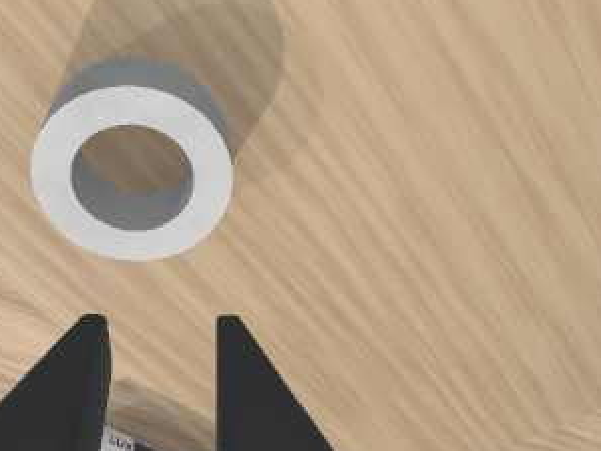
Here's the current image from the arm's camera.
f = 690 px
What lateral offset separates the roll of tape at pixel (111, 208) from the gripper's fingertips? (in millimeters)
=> Left by 20mm
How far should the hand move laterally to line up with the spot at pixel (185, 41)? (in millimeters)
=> Right by 2mm
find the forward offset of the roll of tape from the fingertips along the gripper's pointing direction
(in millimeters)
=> 67mm
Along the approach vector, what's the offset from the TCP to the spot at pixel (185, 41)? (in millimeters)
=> 80mm
